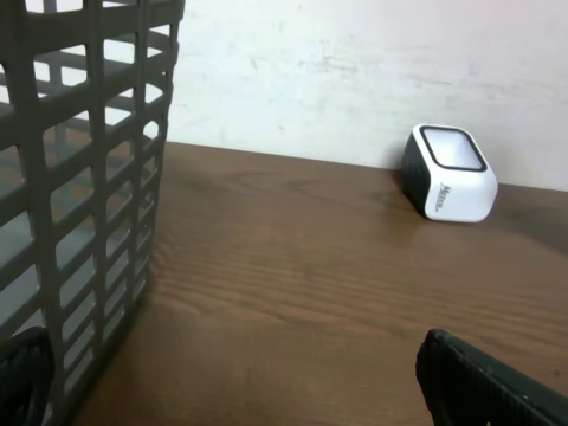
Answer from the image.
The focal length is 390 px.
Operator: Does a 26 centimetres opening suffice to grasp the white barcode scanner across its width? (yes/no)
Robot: yes
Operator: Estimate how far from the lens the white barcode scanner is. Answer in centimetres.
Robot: The distance from the camera to the white barcode scanner is 45.5 centimetres.
